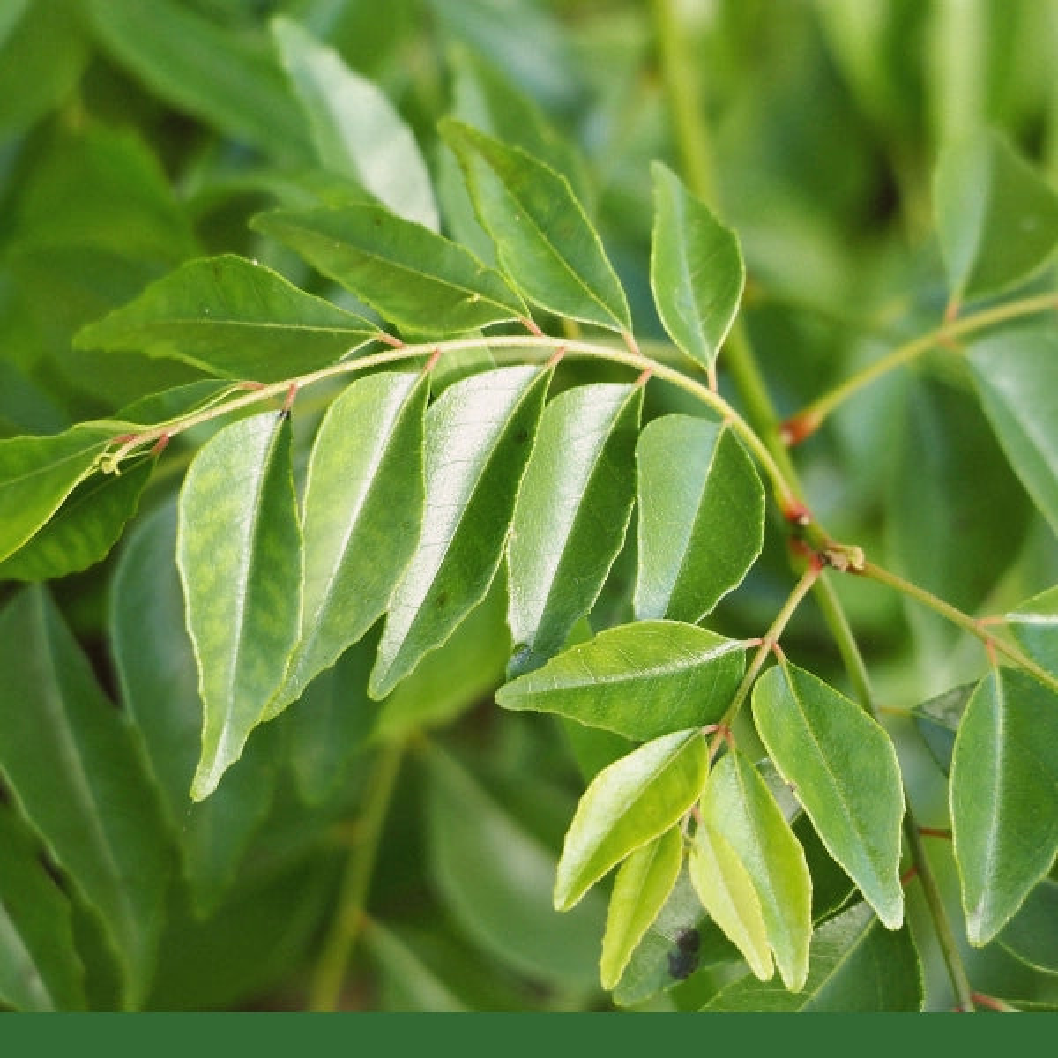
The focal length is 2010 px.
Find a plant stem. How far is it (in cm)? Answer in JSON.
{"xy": [355, 887], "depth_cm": 29.7}
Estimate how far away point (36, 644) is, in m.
0.21
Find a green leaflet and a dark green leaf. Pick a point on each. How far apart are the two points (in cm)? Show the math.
Green leaflet: at (180, 711), depth ≈ 21.4 cm
Dark green leaf: at (240, 579), depth ≈ 17.8 cm
Offset in the image plane ≈ 1.9 cm
Depth offset = 21.4 - 17.8 = 3.6 cm
Distance = √(offset in the image plane² + depth offset²) = √(1.9² + 3.6²) = 4.1 cm
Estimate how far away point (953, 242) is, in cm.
24.1
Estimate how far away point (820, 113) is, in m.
0.36
